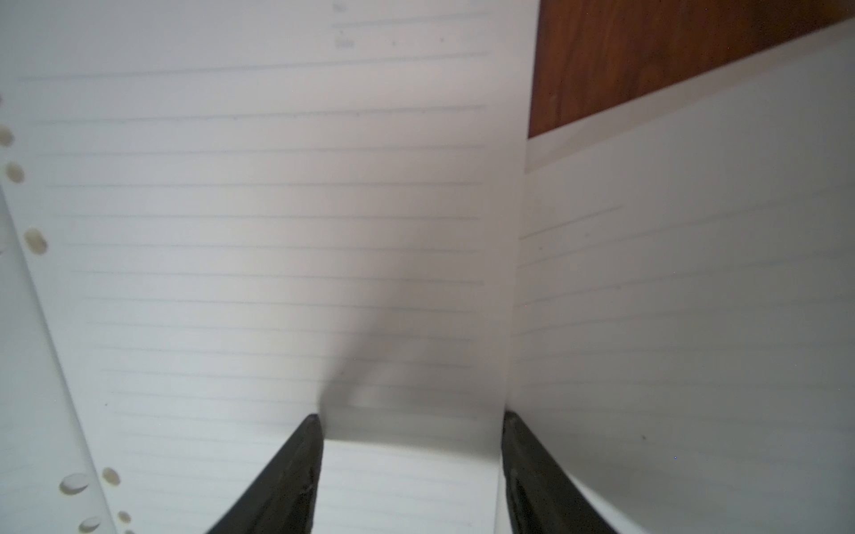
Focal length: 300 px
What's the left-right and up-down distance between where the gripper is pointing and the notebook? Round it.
left by 3cm, then up by 6cm
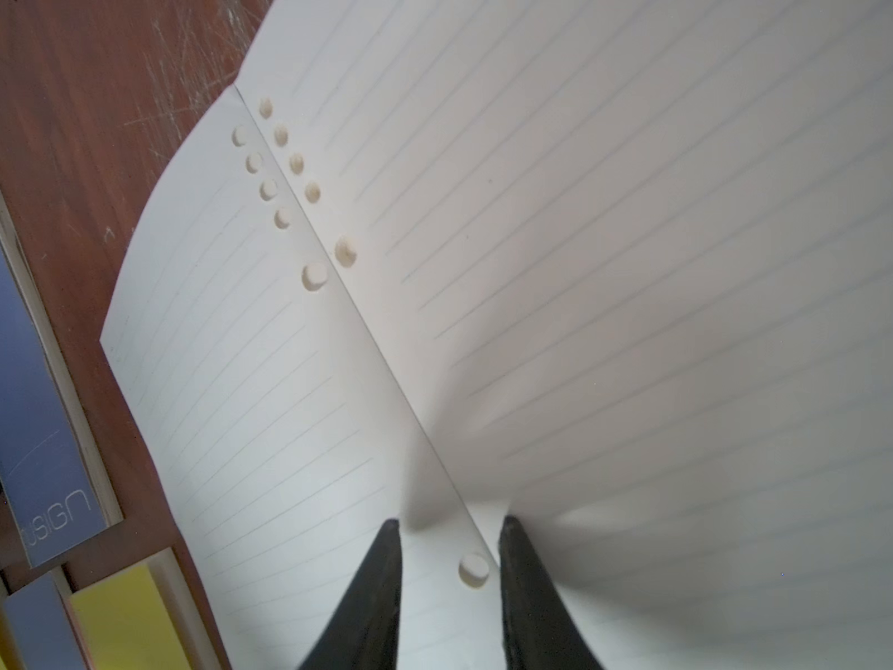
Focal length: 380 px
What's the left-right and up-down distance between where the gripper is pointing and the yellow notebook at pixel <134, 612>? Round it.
left by 17cm, then down by 13cm
